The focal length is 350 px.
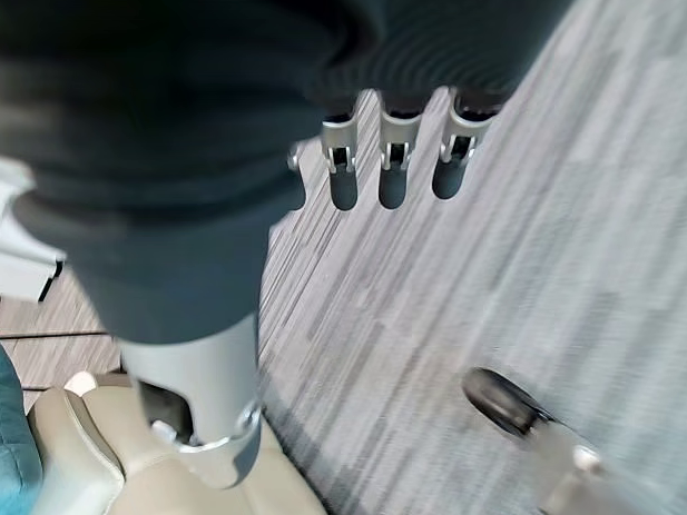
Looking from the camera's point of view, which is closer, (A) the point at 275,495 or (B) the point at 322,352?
(A) the point at 275,495

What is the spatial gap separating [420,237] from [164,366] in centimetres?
77.1

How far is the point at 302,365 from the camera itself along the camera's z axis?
35.01 inches

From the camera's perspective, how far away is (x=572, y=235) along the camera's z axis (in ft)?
2.019

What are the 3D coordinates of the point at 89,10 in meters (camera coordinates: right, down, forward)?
(-0.026, -0.025, 0.036)

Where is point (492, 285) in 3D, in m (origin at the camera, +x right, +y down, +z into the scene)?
(0.276, 0.052, 0.663)

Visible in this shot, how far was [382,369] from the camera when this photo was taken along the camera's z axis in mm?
742

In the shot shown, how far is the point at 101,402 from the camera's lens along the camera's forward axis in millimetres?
646

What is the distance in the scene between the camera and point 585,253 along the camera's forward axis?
596mm

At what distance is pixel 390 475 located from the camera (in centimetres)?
65.8

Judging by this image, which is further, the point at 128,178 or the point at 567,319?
the point at 567,319

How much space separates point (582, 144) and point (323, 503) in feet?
2.838

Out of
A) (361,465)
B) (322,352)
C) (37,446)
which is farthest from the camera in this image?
(322,352)

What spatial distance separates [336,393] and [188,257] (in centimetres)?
80.8

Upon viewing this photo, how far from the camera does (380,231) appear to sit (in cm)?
87.9

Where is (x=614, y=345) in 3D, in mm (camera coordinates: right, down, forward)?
(398, 130, 532)

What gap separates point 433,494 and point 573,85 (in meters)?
0.802

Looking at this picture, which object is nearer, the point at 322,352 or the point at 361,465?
the point at 361,465

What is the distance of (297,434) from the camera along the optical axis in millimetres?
823

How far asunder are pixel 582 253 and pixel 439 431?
1.279ft

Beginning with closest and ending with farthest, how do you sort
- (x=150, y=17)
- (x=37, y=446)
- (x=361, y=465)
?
(x=150, y=17), (x=37, y=446), (x=361, y=465)

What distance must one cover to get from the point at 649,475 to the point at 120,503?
76.6 centimetres

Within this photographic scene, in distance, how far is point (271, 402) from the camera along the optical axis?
913mm
